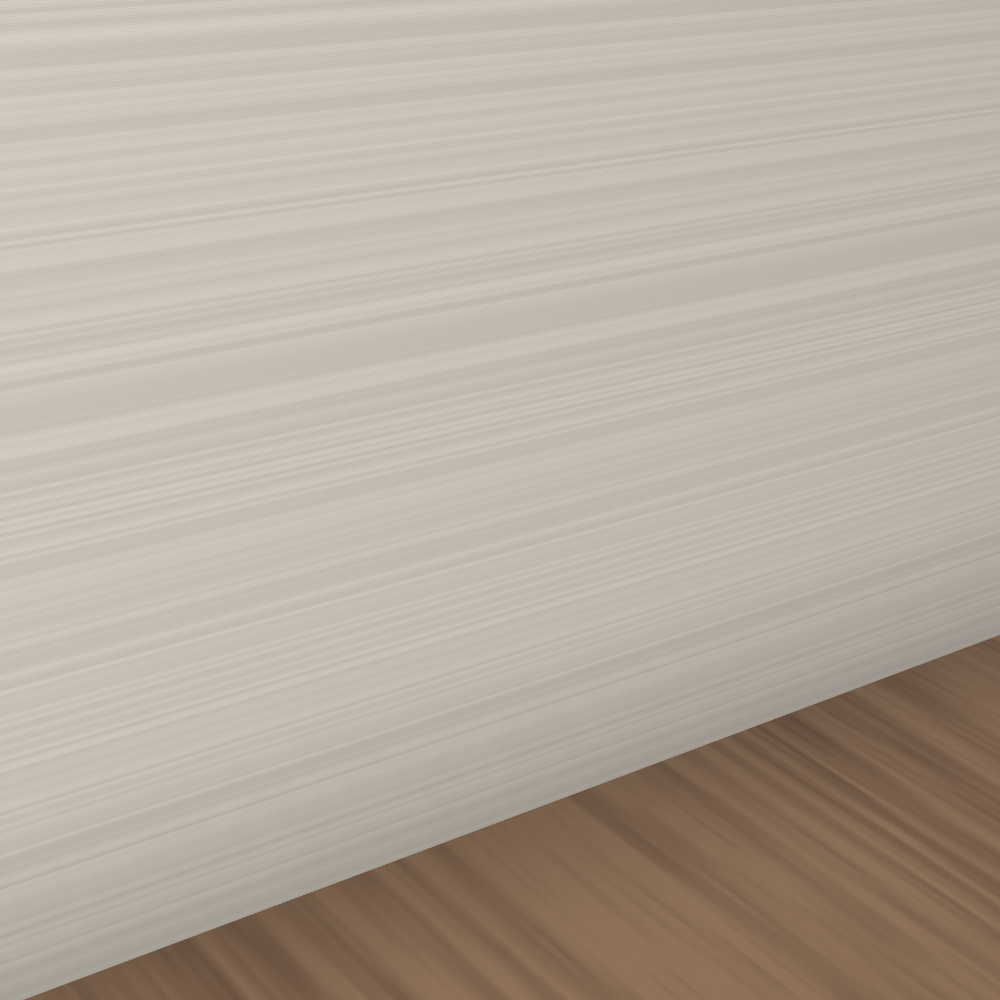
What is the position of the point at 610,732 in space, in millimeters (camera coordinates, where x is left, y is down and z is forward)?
(-19, 39, 341)

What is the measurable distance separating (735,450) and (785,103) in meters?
0.058

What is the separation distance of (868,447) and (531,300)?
3.50 inches

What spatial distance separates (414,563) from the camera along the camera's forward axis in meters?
0.302

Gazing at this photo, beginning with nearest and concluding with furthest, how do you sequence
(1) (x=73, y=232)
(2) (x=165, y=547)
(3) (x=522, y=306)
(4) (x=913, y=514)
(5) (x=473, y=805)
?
1. (1) (x=73, y=232)
2. (2) (x=165, y=547)
3. (3) (x=522, y=306)
4. (5) (x=473, y=805)
5. (4) (x=913, y=514)

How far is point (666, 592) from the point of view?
339mm

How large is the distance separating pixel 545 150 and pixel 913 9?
0.259 feet

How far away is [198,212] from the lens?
0.851ft

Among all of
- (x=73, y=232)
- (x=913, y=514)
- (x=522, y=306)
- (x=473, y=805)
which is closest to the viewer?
(x=73, y=232)

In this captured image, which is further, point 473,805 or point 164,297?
point 473,805

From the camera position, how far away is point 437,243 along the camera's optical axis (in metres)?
0.285

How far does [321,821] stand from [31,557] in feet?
0.231

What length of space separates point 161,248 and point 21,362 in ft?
0.076

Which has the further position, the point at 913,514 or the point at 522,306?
the point at 913,514

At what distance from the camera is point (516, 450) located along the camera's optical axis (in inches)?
12.10

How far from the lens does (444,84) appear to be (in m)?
0.277

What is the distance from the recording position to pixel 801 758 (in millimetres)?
355

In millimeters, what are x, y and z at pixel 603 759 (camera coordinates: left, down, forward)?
(-18, 44, 342)

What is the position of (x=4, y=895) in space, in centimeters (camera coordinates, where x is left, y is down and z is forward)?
(6.7, 5.4, 27.4)

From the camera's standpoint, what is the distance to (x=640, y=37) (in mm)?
297

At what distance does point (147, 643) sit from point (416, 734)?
5.4 cm

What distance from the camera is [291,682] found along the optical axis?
29.4 centimetres
